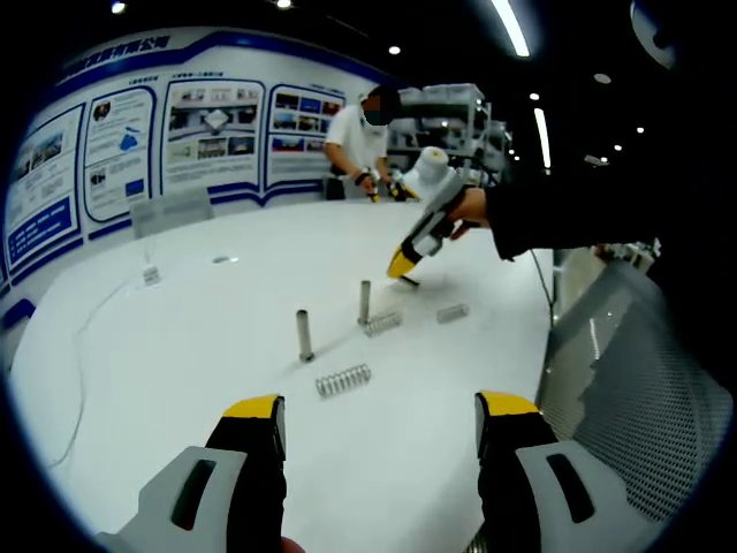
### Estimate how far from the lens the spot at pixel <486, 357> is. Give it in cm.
Maybe 26.4cm.

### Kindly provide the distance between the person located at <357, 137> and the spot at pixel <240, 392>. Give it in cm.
Best guess: 150.4cm.

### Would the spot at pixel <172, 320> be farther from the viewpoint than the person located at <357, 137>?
No.

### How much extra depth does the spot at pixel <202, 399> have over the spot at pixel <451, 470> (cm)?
It's 2.9cm farther away.

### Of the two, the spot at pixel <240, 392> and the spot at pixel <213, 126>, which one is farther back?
The spot at pixel <213, 126> is further away.

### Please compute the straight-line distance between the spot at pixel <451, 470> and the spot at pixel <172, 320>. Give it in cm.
~38.2cm

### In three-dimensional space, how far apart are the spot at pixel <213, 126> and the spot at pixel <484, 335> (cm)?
Straight line: 233.7cm.

